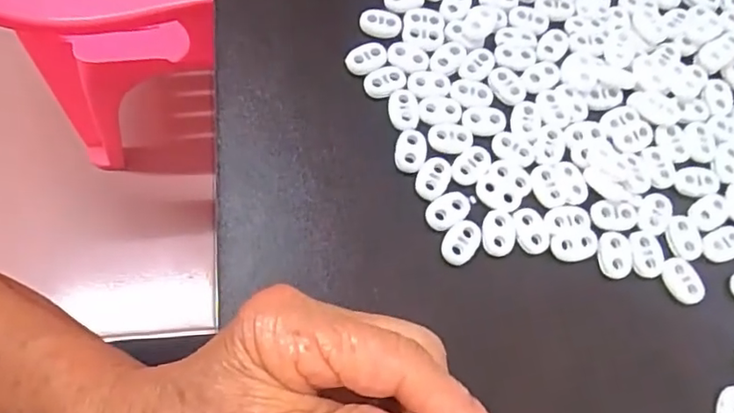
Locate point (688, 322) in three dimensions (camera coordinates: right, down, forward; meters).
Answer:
(0.151, 0.054, 0.279)

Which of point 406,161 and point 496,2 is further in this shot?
point 496,2

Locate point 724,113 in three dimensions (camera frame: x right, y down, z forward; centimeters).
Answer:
(19.2, -5.0, 31.8)

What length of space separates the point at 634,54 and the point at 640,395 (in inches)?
6.92

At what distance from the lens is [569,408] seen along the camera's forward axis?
261 millimetres

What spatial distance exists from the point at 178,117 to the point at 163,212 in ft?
0.617

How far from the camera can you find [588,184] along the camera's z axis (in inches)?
11.51

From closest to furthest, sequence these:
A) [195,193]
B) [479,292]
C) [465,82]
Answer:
[479,292] → [465,82] → [195,193]

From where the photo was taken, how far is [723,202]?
0.980ft

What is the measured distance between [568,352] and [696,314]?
0.068 meters

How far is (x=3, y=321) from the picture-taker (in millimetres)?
239

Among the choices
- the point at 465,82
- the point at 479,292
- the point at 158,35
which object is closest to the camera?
the point at 479,292

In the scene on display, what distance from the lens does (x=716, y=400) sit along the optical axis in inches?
10.49

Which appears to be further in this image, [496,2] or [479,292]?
[496,2]

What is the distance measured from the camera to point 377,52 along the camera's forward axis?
302mm

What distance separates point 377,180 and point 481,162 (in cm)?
5.2

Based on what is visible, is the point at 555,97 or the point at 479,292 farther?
the point at 555,97

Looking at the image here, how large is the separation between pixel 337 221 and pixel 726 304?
190 millimetres

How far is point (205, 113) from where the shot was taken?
3.657ft

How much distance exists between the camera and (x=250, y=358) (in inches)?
6.93

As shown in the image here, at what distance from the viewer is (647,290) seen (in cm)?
28.2

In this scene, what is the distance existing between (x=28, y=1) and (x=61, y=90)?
0.323m

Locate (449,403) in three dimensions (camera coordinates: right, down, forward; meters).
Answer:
(0.024, 0.059, 0.174)
